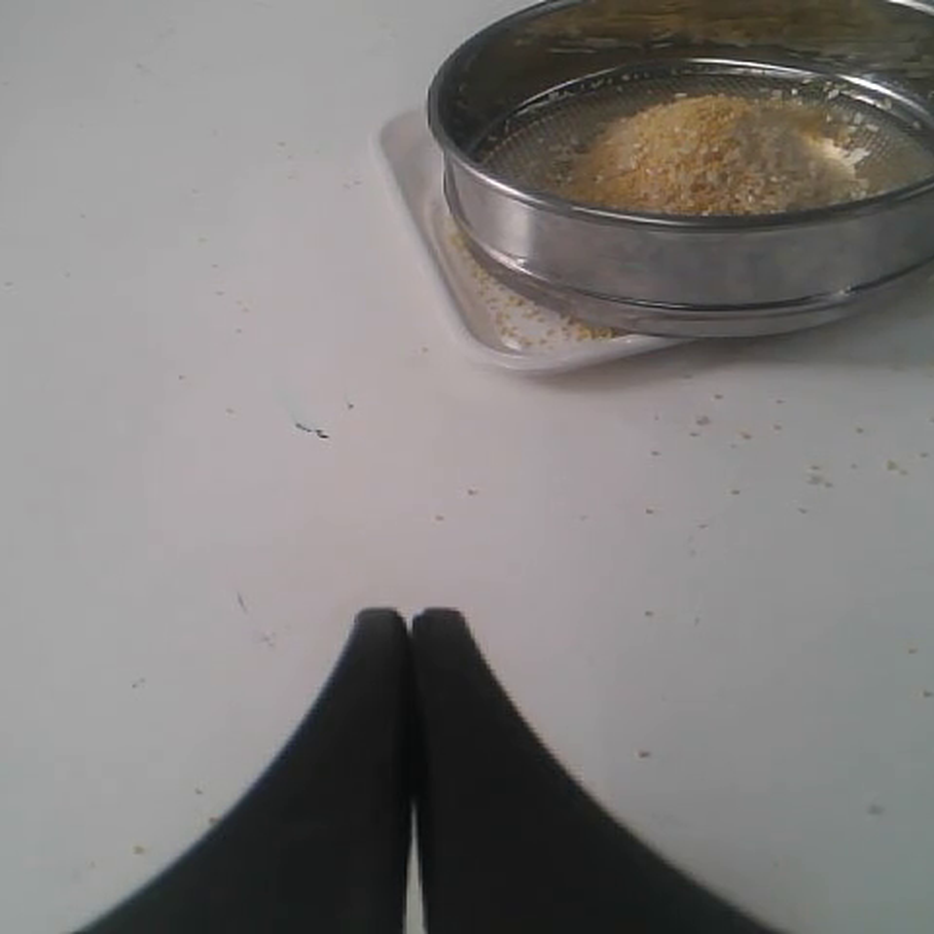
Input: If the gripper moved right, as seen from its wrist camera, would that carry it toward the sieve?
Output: yes
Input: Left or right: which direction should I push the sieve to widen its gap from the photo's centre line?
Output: right
